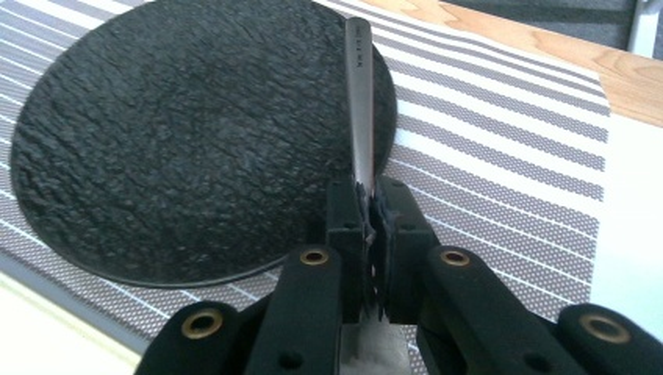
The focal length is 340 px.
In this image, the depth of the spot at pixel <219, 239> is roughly 16.0 centimetres.
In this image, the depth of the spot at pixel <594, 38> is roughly 116.5 centimetres.
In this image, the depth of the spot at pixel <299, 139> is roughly 19.3 centimetres.
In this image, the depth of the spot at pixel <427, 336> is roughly 6.9 centimetres.
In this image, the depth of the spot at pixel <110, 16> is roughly 26.0 centimetres.
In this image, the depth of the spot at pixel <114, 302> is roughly 16.0 centimetres.
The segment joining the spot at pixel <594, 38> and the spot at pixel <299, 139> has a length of 143.1 centimetres.
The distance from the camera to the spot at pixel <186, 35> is 22.8 centimetres.
